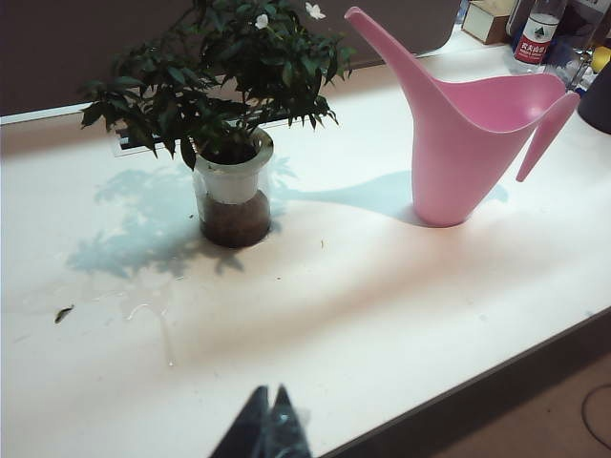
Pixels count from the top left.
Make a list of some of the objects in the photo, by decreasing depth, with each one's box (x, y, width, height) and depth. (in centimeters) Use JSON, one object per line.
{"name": "cardboard box", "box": [462, 0, 53, 45], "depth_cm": 115.8}
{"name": "clear plastic water bottle", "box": [514, 0, 54, 73], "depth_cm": 98.0}
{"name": "pink watering can", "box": [345, 7, 234, 220], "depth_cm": 51.2}
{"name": "potted plant", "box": [82, 0, 271, 247], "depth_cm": 41.5}

